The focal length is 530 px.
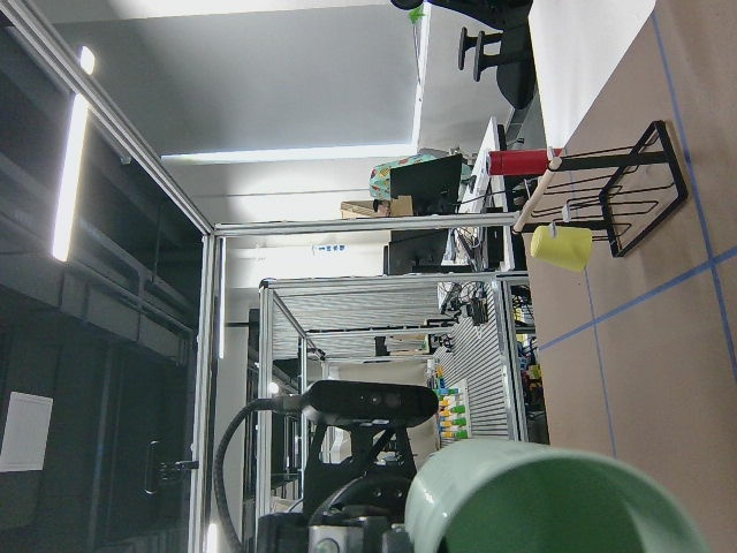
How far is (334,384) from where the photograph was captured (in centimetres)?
33.7

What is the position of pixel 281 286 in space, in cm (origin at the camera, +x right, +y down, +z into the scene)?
(-36.3, 4.9, 221.2)

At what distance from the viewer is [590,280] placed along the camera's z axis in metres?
1.091

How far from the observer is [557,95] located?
149.6 centimetres

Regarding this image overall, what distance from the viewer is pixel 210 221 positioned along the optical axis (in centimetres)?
152.0

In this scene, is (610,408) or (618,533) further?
(610,408)

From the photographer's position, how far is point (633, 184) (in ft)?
2.888

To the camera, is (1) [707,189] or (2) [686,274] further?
(2) [686,274]

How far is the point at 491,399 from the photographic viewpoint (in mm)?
2306

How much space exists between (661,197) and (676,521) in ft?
2.336

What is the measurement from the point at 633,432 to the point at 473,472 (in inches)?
34.61

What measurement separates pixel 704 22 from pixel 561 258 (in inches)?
14.99

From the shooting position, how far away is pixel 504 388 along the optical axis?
2.062 meters

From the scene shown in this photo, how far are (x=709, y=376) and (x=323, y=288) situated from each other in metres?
1.698

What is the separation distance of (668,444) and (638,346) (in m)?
0.162

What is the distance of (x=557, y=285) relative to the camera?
4.210ft

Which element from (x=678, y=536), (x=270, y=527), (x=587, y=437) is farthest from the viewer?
(x=587, y=437)

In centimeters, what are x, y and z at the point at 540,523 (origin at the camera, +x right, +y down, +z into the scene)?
(7.8, 11.3, 24.0)

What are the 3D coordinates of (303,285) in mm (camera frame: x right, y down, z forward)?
(-280, 45, 2273)

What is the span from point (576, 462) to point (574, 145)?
1.060 meters

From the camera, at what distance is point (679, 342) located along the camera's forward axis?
0.774 m

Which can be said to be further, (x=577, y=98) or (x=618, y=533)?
(x=577, y=98)

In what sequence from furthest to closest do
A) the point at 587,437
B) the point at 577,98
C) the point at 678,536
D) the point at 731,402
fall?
the point at 577,98 → the point at 587,437 → the point at 731,402 → the point at 678,536
